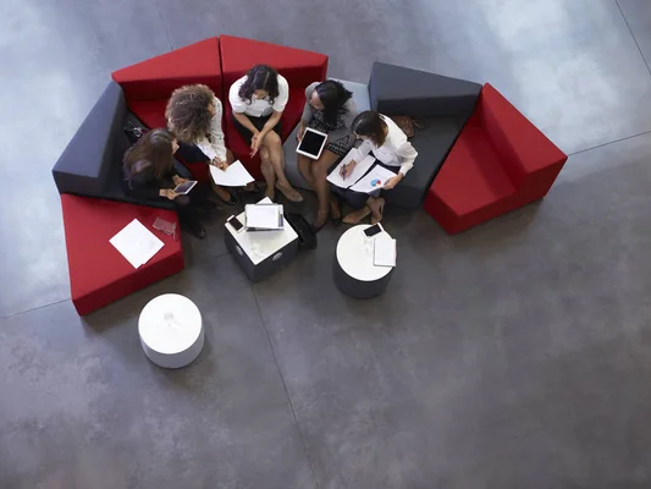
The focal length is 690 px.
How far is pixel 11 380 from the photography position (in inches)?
179

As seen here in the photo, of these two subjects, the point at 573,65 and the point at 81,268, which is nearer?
the point at 81,268

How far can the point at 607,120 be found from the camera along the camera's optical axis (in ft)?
19.1

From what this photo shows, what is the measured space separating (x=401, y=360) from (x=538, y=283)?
122cm

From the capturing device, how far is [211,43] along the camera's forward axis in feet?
16.6

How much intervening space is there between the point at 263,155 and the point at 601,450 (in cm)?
310

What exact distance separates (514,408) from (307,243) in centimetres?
186

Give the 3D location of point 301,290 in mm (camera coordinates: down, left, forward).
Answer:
(333, 178, 4987)

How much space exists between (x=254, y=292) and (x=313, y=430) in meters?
1.06

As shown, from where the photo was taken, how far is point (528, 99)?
588 cm

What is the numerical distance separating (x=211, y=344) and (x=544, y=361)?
2.36 m

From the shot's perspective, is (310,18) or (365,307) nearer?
(365,307)

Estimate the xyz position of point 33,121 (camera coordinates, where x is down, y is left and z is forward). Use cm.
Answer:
(-97, 230, 538)

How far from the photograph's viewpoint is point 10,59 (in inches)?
220

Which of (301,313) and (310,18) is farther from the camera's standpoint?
(310,18)

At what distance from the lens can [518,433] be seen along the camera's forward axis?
15.4 ft

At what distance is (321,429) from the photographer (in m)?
4.59

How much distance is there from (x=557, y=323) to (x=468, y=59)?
2.44 m

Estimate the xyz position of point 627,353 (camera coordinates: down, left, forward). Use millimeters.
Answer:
(786, -2169, 4963)

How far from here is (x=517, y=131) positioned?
503 cm

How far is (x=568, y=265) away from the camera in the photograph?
5.24 meters
